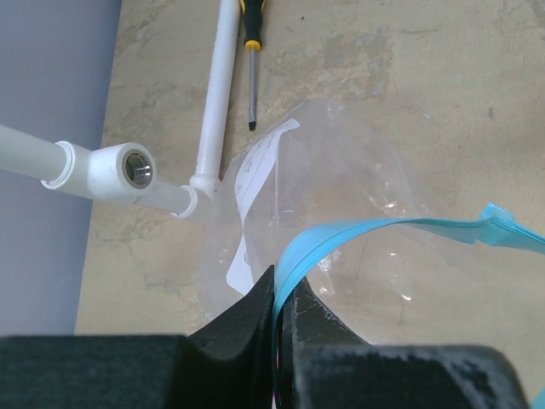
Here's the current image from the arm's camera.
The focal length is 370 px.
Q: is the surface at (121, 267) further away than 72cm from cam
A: No.
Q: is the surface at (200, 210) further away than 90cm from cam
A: No.
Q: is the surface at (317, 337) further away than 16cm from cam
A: No.
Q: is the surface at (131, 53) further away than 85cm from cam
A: No.
